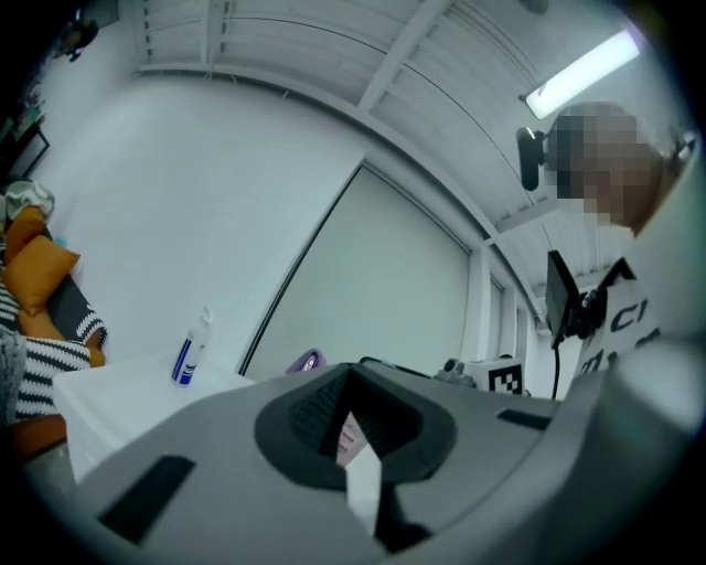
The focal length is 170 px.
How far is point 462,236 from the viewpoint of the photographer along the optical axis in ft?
5.266

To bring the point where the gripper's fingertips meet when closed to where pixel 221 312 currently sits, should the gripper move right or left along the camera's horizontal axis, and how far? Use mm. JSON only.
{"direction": "left", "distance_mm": 510}

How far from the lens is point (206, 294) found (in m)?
0.534

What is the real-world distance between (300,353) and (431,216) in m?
1.633

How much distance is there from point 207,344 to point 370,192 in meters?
1.417

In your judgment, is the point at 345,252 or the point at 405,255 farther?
the point at 405,255

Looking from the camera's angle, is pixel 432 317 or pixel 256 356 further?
pixel 432 317

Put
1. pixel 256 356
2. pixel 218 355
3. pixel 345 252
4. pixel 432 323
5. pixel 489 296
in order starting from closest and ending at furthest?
1. pixel 218 355
2. pixel 256 356
3. pixel 345 252
4. pixel 432 323
5. pixel 489 296

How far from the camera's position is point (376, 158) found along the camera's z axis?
1.250 meters

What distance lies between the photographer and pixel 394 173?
1320 millimetres

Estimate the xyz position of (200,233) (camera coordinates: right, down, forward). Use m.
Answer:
(-0.659, -0.214, 0.564)

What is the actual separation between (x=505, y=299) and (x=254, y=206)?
9.785 feet

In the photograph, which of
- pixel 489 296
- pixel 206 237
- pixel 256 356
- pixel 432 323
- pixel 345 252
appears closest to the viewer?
pixel 206 237

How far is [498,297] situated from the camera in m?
1.908

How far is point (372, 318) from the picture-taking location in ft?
3.280

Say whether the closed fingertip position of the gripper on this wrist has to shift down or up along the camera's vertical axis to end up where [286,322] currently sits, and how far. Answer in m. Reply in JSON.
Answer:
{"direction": "down", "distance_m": 0.150}

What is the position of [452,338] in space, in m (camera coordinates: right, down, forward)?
(0.883, 0.487, 1.279)

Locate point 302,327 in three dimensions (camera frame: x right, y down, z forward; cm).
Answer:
(-24.9, 23.1, 82.2)

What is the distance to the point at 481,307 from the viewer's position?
1336 mm

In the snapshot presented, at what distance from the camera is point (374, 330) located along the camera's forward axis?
0.986 meters

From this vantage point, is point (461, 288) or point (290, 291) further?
point (461, 288)

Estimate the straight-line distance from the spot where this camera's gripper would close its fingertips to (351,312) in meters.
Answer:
0.851

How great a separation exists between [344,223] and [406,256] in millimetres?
535

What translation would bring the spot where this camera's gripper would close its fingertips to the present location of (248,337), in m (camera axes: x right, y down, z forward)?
(-0.403, 0.158, 0.457)

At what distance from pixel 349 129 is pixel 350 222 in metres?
0.924

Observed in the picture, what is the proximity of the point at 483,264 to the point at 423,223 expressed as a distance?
846 millimetres

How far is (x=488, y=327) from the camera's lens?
130.5cm
